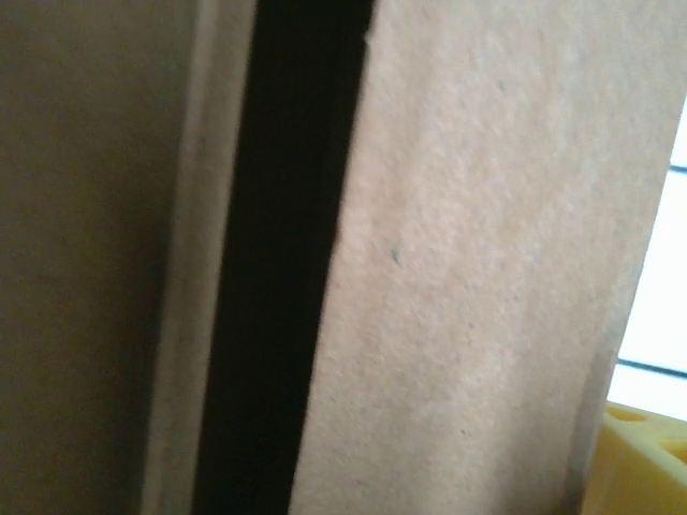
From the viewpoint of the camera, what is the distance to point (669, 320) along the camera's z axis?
0.213 m

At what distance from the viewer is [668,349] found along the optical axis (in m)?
0.215

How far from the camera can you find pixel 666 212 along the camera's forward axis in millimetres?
209

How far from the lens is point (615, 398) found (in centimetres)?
22.0

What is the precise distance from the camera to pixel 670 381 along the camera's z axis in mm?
216

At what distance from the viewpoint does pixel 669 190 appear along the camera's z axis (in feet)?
0.682

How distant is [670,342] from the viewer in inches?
8.43

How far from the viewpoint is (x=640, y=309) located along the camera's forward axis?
0.214m
